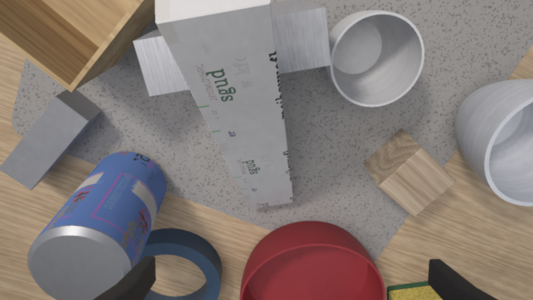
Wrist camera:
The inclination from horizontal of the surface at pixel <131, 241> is 90°.
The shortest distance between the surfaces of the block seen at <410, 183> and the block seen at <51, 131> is 0.238 m.
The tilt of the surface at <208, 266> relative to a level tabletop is 1°.
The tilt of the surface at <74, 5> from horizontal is 0°.
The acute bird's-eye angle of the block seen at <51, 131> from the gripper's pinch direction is 46°.
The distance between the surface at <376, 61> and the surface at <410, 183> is 0.105 m.
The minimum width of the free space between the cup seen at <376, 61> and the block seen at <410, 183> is 0.056 m.
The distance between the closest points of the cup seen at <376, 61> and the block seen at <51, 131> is 0.189 m.
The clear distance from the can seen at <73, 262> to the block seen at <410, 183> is 0.184 m.
